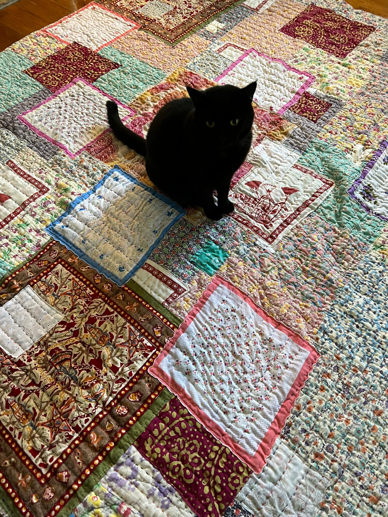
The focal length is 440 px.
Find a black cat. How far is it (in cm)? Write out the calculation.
Location: (195, 144)
Edge pixels: (149, 176), (255, 88)
Size in the image = sqrt((255 - 149)**2 + (176 - 88)**2) = 138 px
True size ~ 32.0 cm
Distance from the camera = focal length * true size / size in the image = 440 * 32.0 / 138 = 102.0 cm
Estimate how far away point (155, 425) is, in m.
0.881
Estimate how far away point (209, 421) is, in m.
0.884
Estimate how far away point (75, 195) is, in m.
1.166
